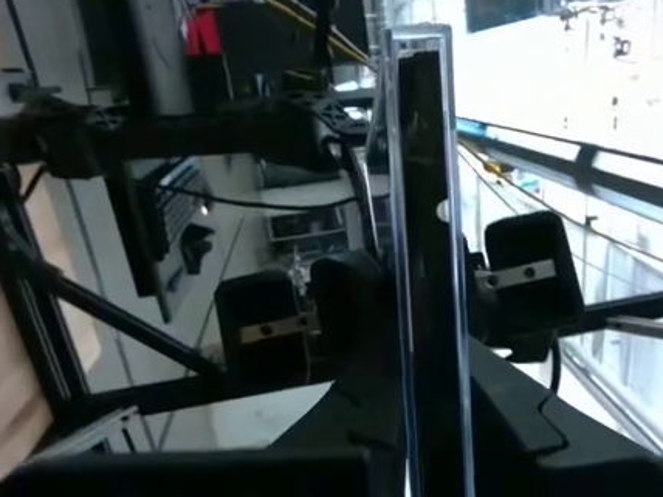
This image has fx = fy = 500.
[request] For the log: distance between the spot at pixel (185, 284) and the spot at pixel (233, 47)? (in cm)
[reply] 64.6 centimetres
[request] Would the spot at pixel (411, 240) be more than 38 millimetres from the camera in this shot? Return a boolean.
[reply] true
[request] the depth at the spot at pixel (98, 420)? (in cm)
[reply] 69.0 centimetres
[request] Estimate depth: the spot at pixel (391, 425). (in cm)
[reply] 6.3 centimetres
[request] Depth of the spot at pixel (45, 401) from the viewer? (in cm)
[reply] 69.3 centimetres
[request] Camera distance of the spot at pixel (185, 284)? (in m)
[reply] 1.175 metres
